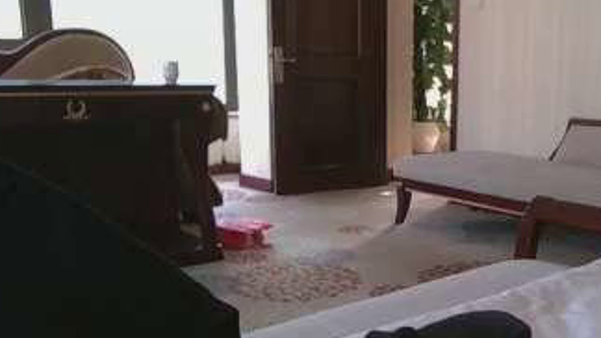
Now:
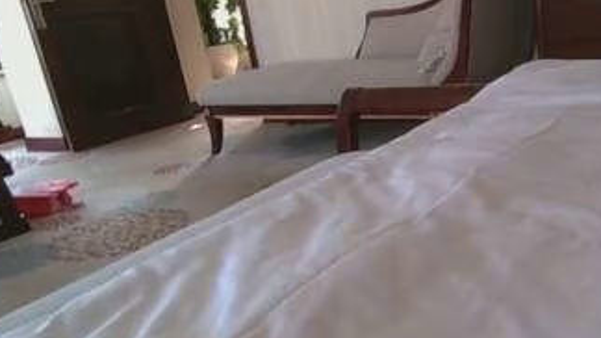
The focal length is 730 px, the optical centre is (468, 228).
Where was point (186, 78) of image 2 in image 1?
[388, 147]
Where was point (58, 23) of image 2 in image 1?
[293, 80]
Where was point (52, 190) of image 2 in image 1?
[250, 227]
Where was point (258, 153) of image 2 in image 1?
[437, 231]
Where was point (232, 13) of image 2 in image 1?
[443, 95]
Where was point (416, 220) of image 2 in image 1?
out of view
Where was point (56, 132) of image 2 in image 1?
[266, 174]
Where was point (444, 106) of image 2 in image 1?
out of view
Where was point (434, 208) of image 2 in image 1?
out of view
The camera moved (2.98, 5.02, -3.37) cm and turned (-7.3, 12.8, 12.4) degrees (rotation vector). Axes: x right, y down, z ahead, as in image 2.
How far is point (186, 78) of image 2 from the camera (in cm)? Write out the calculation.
In image 1: (388, 147)
Lens distortion: small
Without the rotation = (388, 147) rotated by (7.3, -12.8, -12.4) degrees = (185, 83)
Disparity in y = 83 − 78 = 5 px, too small to triangulate
Depth by eye ≈ 520.6 cm
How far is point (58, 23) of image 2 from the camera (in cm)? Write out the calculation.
In image 1: (293, 80)
Lens distortion: small
Without the rotation = (293, 80) rotated by (7.3, -12.8, -12.4) degrees = (56, 28)
Disparity in y = 28 − 23 = 5 px, too small to triangulate
Depth by eye ≈ 444.6 cm
